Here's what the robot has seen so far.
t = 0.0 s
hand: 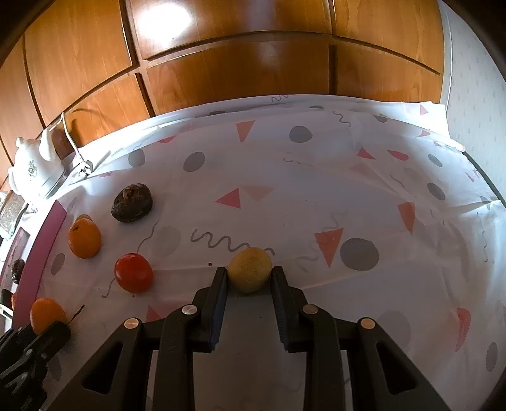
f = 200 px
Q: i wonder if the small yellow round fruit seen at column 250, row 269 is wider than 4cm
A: no
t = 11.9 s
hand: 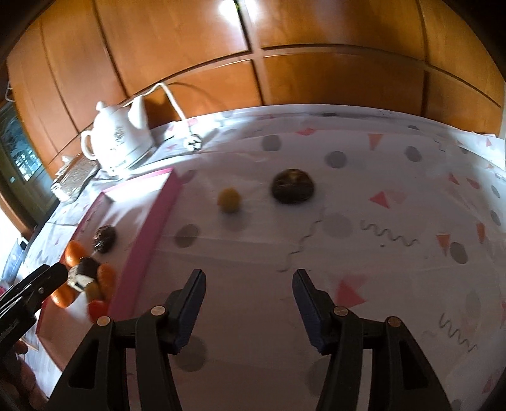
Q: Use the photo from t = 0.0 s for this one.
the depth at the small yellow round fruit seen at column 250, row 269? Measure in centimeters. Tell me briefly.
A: The depth of the small yellow round fruit seen at column 250, row 269 is 10.9cm.
